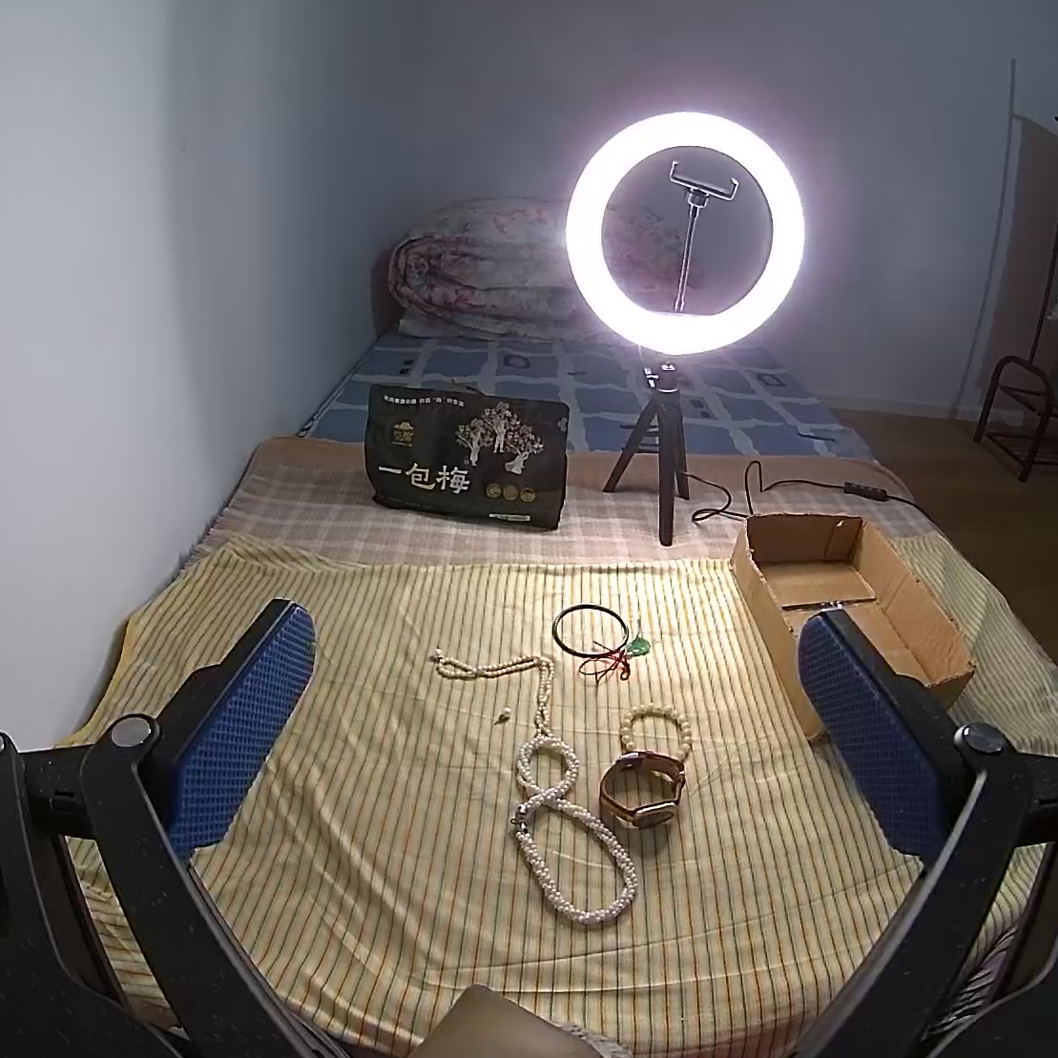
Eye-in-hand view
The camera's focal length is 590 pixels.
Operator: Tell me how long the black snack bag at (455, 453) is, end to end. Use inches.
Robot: Looks like 9.3 inches.
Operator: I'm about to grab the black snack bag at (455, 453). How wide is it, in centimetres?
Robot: Around 14.3 centimetres across.
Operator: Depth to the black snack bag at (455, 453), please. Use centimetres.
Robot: Approximately 66.5 centimetres.
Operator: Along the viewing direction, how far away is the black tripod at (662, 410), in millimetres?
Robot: Roughly 664 millimetres from the viewpoint.
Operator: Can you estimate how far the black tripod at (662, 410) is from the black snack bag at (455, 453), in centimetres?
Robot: Close to 24.1 centimetres.
